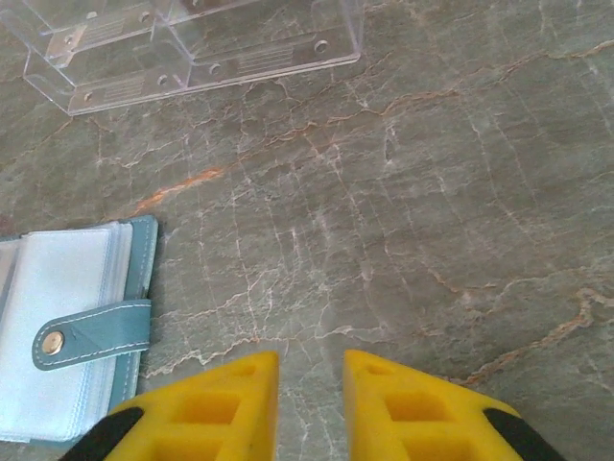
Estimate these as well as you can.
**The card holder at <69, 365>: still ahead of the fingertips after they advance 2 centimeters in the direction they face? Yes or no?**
Yes.

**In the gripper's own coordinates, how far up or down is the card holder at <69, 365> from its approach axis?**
Move the gripper 1.9 inches down.

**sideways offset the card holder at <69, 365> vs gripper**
From here, 4.0 inches left.

